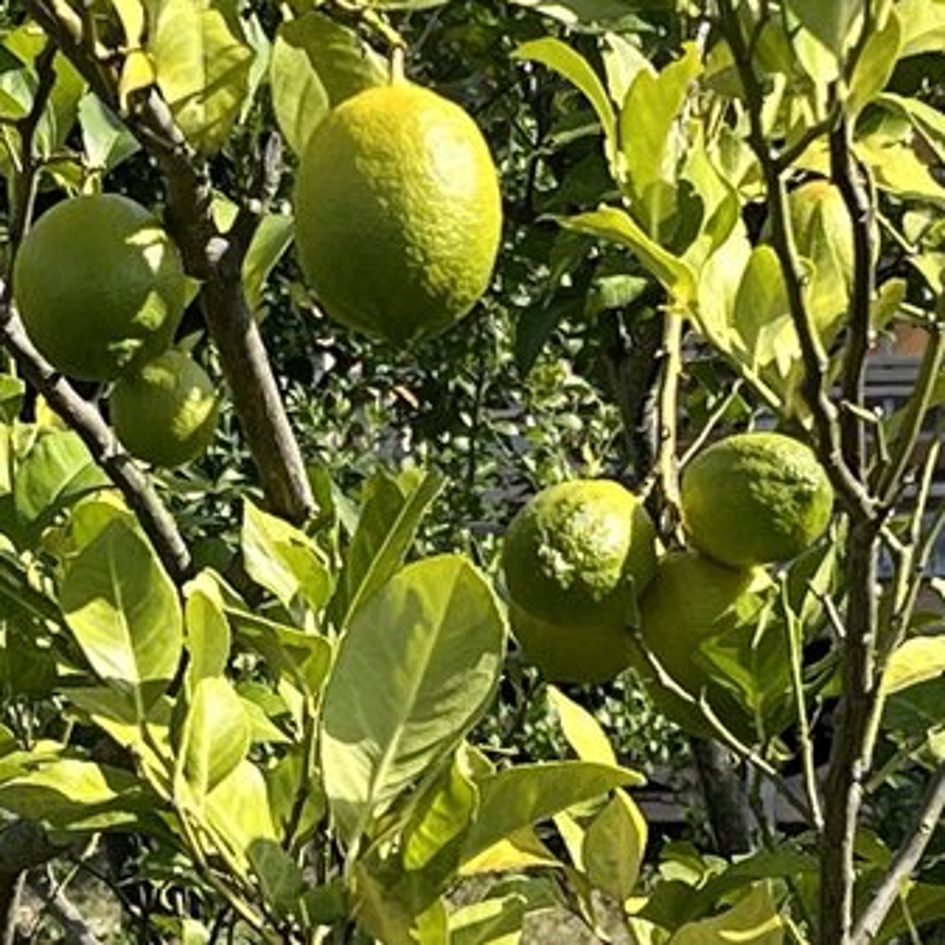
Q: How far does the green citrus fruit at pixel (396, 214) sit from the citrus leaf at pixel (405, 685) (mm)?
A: 137 millimeters
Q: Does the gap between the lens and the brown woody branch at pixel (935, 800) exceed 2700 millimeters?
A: No
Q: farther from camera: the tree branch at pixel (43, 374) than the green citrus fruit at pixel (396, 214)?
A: Yes
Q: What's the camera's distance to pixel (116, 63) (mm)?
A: 1126 millimeters
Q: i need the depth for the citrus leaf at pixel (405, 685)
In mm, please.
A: 1048 millimeters
